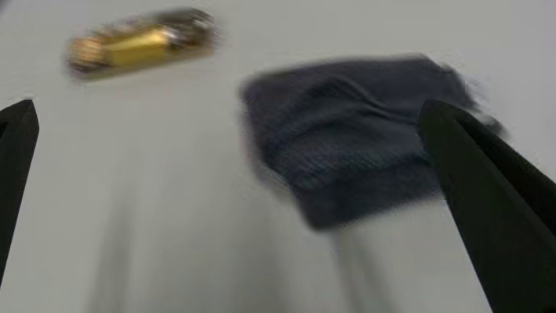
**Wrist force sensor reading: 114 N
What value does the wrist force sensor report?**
114 N

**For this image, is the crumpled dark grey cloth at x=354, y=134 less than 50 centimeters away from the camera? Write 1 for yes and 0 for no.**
1

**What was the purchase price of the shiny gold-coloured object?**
The photo cannot show that.

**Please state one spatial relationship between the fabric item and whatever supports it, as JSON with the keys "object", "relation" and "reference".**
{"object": "dark cloth", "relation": "on", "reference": "white surface"}

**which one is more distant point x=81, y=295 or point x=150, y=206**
point x=150, y=206

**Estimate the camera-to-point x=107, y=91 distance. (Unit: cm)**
about 36.2 centimeters

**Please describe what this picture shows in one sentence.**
A blurry view between two black gripper fingers shows a folded or crumpled dark cloth and a shiny gold and brown cylindrical object on a white surface.

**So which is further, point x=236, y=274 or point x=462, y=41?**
point x=462, y=41

